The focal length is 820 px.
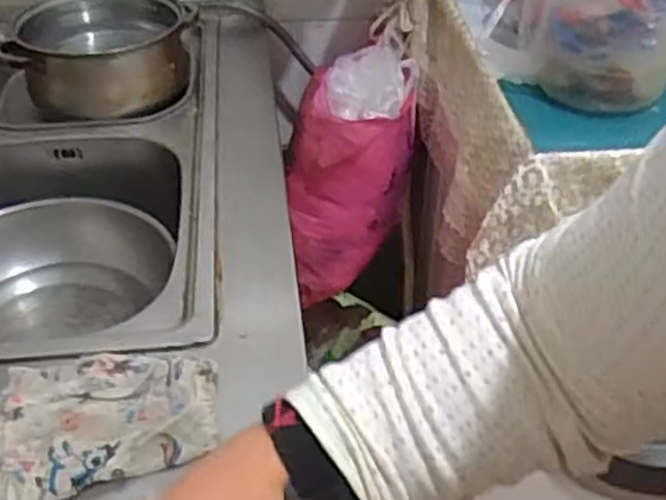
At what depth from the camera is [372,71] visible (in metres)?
1.22

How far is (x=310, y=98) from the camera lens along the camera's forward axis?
1244 millimetres

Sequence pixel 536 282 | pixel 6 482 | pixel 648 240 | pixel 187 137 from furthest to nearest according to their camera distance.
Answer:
pixel 187 137 → pixel 6 482 → pixel 536 282 → pixel 648 240

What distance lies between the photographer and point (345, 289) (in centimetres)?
138.6

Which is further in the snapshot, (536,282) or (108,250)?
(108,250)

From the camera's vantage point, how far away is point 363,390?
39.1 centimetres

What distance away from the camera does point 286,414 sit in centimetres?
39.5

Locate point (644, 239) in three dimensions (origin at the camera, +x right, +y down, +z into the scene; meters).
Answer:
(0.111, -0.004, 0.293)

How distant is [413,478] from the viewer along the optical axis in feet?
1.26

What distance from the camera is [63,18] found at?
47.86 inches

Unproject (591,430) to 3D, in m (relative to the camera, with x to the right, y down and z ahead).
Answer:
(0.122, 0.085, 0.389)

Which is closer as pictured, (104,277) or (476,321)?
(476,321)

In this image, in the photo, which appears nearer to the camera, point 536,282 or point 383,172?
point 536,282

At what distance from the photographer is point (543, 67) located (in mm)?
945

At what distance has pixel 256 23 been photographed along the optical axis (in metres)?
1.37

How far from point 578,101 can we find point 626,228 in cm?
68.2

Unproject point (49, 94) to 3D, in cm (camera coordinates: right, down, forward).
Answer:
(-38.6, -21.2, 110.1)

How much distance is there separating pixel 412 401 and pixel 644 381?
10.2 centimetres

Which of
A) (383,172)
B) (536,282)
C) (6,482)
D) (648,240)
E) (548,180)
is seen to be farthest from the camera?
(383,172)

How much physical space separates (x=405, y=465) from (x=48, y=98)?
89.2cm

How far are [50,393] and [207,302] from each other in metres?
0.17

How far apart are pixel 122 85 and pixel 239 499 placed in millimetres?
855

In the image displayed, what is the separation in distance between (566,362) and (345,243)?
961mm
